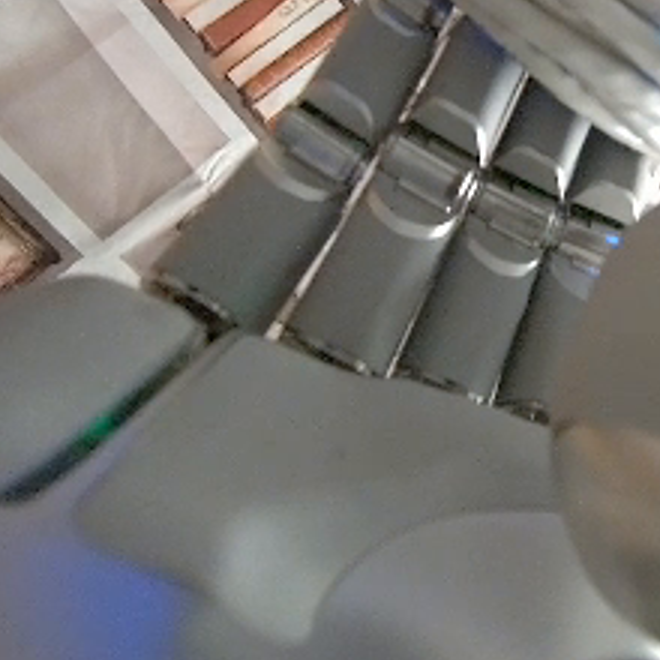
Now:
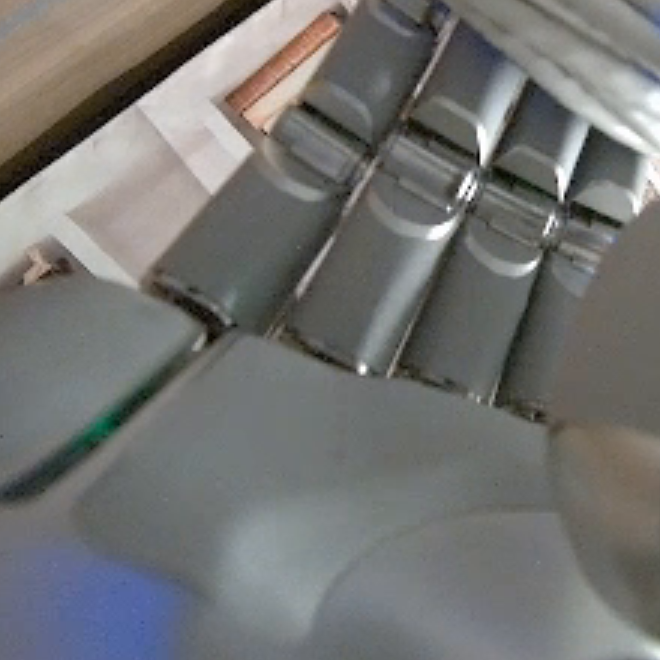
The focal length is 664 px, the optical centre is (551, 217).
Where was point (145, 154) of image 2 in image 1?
[48, 33]
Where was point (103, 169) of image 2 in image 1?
out of view
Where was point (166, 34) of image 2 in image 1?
out of view
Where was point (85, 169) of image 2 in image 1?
out of view
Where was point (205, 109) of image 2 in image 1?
out of view
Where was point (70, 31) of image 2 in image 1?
out of view
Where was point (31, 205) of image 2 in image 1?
out of view
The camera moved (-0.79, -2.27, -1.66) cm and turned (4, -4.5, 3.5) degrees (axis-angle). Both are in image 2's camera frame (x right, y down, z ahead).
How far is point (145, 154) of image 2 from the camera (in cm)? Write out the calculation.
Same point in image 1: (48, 33)
Lens distortion: small, but non-square pixels can throw off triangulation
Depth by eye: about 58.2 cm
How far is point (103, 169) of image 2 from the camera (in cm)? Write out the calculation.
Same point in image 1: out of view, so can't triangulate
Depth by eye: about 56.8 cm
